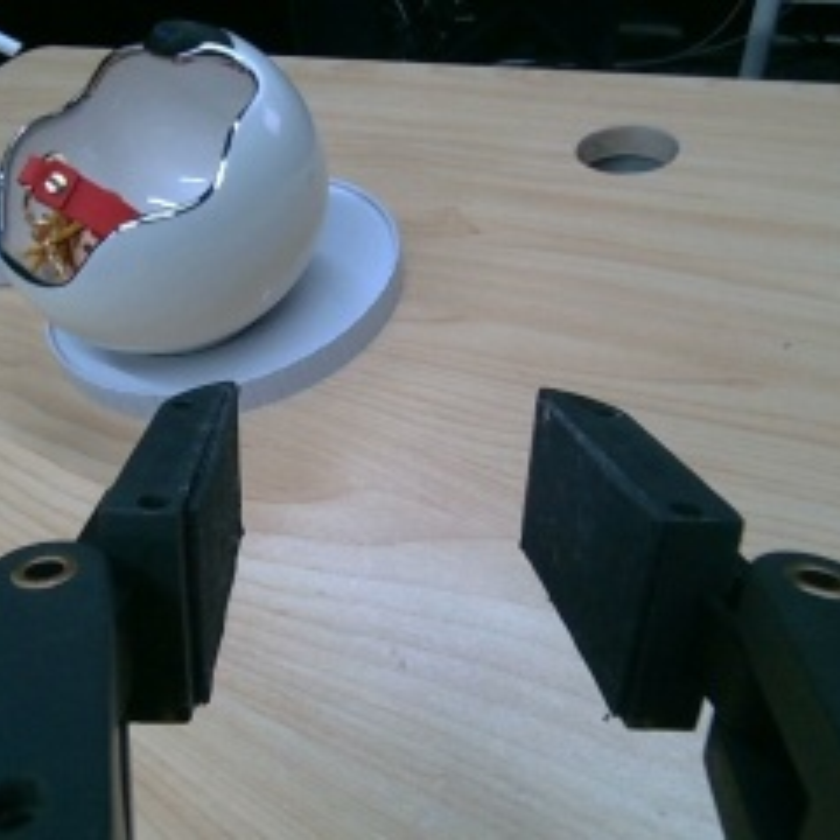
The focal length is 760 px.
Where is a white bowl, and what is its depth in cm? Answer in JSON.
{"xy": [183, 173], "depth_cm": 33.8}
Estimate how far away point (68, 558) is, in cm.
7.1
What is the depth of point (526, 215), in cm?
36.3
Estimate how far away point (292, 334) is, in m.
0.311
